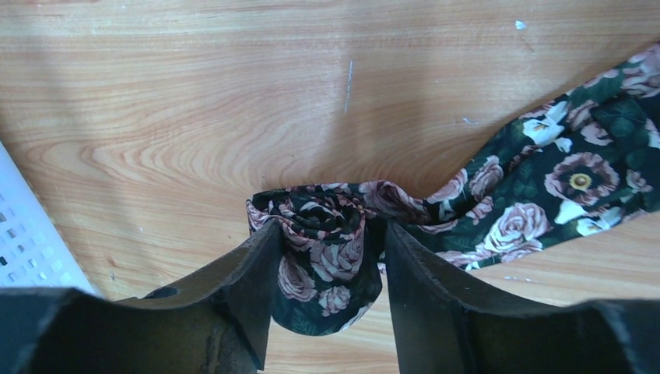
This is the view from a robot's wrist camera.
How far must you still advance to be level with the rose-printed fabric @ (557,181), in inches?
0.4 in.
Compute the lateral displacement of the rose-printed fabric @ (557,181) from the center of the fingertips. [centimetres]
Right by 9.4 cm.
